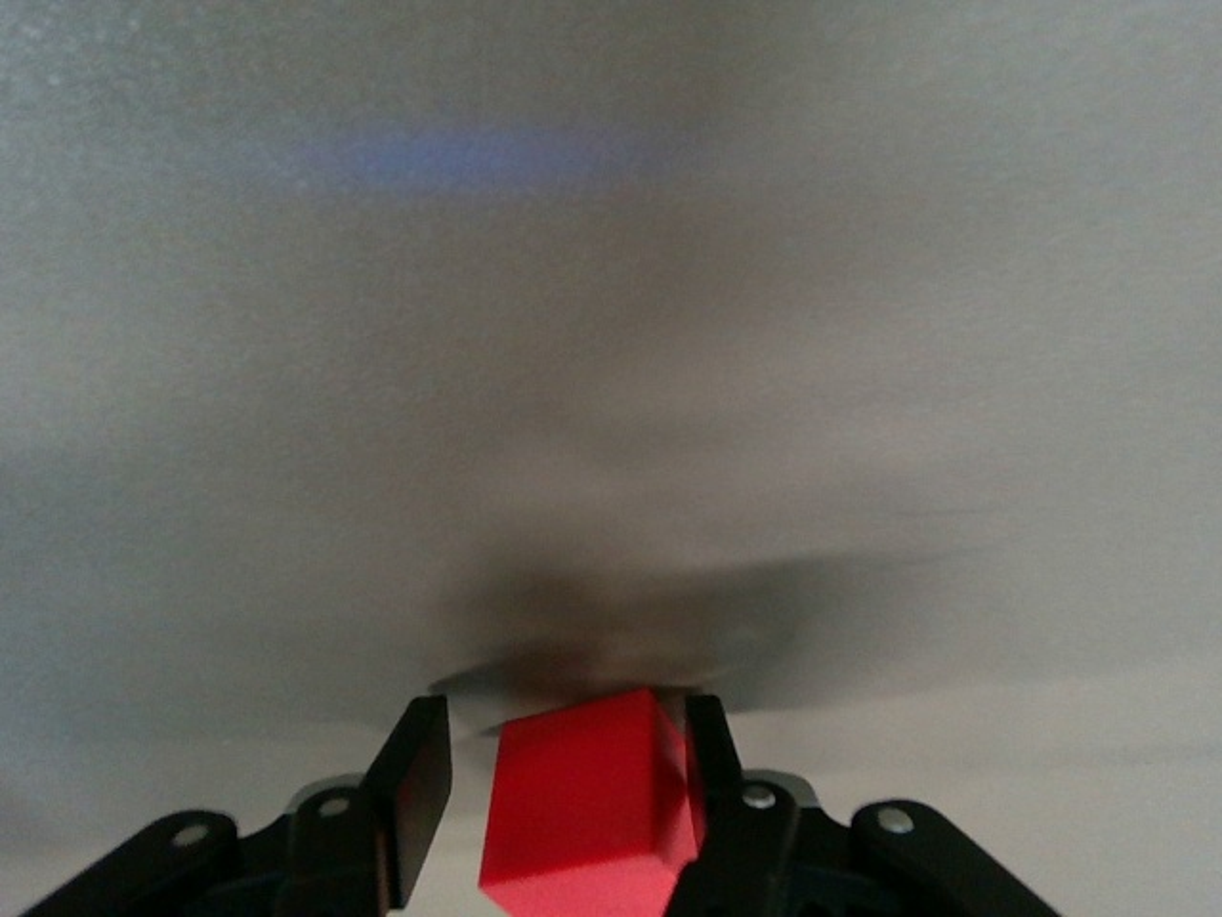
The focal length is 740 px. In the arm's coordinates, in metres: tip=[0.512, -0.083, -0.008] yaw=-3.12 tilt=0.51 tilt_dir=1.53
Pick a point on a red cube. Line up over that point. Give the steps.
Red cube: pixel (583, 801)
Where the gripper would land: (567, 730)
Gap right in the picture ≈ 0.005 m
Gap up in the picture ≈ 0.017 m (measured parallel to the ground, though from here the point appears below the landing spot)
Picture right, in the arm's axes = (cos(yaw), sin(yaw)) = (cos(-3.12), sin(-3.12)) = (-1.000, -0.022)
Picture up, in the arm's axes = (-sin(yaw), cos(yaw)) = (0.022, -1.000)
Move = gap right × picture right + gap up × picture up = 0.005 × (-1.000, -0.022) + 0.017 × (0.022, -1.000) = (-0.005, -0.017) m
New position = tip + move = (0.512, -0.083) + (-0.005, -0.017) = (0.507, -0.100) m
Length of the move = √((-0.005)² + (-0.017)²) = 0.018 m
Lined up already (within 0.02 m)? 0.018 < 0.02, so yes
